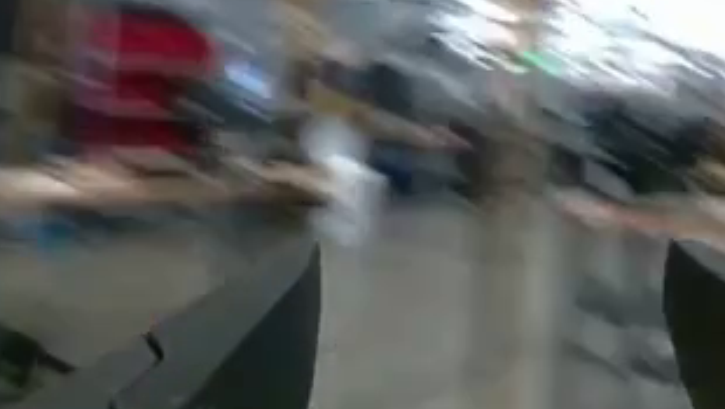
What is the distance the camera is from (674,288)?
101mm

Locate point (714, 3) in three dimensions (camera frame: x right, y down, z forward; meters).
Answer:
(1.805, -1.026, 3.689)

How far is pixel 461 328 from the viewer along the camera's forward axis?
150.20 inches

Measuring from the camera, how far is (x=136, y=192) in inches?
103.34

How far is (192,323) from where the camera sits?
0.262ft

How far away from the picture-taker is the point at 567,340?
2.790 metres

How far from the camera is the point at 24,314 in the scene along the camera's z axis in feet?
12.003

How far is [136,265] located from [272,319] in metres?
4.695

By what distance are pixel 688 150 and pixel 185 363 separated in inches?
116.57

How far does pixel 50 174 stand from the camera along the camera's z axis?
271.8cm

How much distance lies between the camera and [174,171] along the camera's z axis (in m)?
2.935

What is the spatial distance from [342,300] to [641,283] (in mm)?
1663

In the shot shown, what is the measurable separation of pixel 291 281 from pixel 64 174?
9.309 ft

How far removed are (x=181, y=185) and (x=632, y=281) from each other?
181.8cm

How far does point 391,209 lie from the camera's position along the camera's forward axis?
19.190 feet

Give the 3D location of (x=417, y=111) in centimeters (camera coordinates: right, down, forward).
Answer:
(40.8, -68.3, 547.0)

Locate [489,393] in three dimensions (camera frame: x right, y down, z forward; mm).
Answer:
(507, 739, 3023)
